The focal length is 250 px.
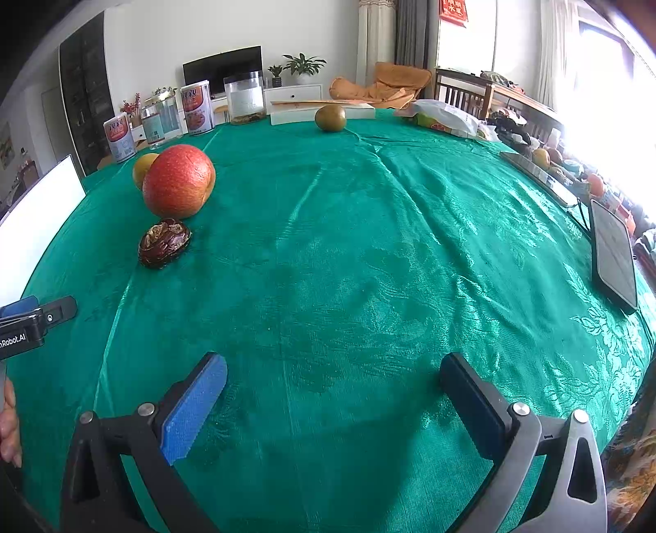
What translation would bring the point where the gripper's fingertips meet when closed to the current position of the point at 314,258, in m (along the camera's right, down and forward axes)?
(-0.012, -0.051, 0.031)

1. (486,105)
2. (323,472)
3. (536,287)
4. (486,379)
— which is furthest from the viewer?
(486,105)

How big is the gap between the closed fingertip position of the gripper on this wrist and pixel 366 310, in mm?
28

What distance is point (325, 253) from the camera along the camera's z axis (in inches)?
6.44

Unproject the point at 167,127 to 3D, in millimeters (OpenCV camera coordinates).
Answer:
(-365, -342, 392)

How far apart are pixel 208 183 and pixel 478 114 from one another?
2048 mm

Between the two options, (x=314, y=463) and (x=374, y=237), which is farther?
(x=374, y=237)

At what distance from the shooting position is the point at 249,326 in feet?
0.419

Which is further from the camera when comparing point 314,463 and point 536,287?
point 536,287

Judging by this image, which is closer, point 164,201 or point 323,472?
point 323,472

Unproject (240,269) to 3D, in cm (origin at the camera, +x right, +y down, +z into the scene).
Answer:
(-5.9, -0.8, 15.5)

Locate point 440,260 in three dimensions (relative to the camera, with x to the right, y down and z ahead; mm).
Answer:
(73, -15, 159)

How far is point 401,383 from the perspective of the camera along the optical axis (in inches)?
4.22

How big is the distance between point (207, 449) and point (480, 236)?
22.9 cm

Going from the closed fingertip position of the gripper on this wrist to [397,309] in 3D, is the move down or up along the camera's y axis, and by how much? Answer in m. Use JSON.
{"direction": "up", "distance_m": 0.022}

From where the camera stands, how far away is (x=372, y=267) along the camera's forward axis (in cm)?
15.5

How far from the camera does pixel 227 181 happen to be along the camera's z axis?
9.52 inches

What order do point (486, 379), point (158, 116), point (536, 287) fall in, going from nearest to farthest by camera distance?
1. point (486, 379)
2. point (536, 287)
3. point (158, 116)

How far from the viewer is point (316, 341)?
0.403ft

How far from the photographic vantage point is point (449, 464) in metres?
0.079

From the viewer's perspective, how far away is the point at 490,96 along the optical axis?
3.785 ft

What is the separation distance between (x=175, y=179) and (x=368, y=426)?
20.6cm

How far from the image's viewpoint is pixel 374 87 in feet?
5.823

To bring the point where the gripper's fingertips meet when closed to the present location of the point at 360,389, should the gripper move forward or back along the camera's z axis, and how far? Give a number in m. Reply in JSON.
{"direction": "back", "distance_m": 0.023}

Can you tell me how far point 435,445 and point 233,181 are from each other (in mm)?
281

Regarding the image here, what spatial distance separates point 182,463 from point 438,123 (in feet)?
1.830

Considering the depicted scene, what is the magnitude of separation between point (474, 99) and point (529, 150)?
1421 millimetres
